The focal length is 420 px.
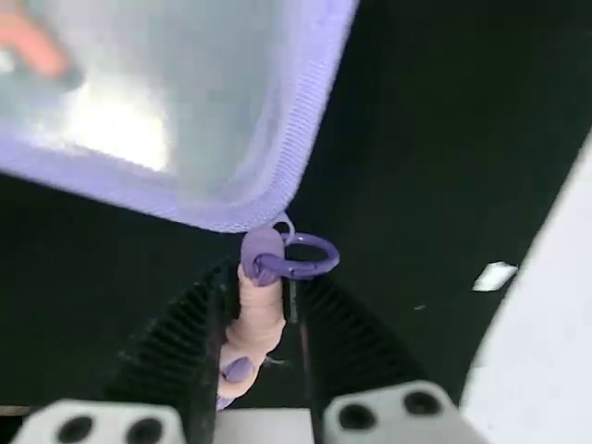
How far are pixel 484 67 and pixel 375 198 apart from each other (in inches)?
3.33

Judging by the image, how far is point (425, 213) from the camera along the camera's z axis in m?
0.242

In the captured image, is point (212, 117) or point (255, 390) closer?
point (212, 117)

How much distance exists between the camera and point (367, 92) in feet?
0.666

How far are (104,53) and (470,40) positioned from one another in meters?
0.166

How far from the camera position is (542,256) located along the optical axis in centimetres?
28.1

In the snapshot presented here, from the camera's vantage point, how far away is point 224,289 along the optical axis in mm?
116

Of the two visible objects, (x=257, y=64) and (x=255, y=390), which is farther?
(x=255, y=390)

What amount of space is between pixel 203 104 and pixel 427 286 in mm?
176

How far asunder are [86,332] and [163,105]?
0.415 ft

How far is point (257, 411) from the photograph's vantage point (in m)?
0.277

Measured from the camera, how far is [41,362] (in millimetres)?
223

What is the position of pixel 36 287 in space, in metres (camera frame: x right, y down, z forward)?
(-0.123, 0.035, 0.205)

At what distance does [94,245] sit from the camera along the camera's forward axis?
0.666ft

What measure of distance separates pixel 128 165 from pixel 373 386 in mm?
153

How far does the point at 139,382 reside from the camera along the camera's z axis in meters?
0.084

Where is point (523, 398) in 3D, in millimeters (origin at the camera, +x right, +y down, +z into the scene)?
(190, 149, 344)

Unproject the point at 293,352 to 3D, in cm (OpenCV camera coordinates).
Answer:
(0.2, 8.5, 26.2)

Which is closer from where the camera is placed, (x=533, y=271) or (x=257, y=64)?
(x=257, y=64)

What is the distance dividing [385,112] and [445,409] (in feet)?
0.525

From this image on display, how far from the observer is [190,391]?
0.277 ft
